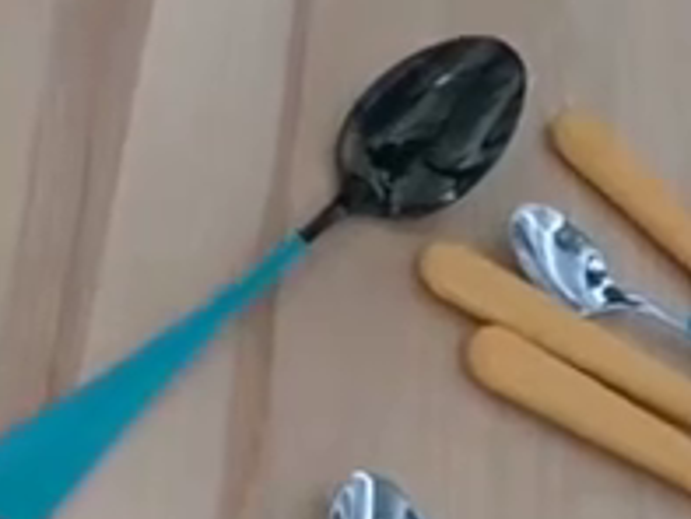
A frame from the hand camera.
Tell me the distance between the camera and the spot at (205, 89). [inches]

around 12.6 in

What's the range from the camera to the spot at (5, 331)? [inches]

around 10.2 in

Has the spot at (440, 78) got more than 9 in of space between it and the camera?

yes

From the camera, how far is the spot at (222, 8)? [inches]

around 13.3 in

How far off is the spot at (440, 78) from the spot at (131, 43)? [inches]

around 3.4 in

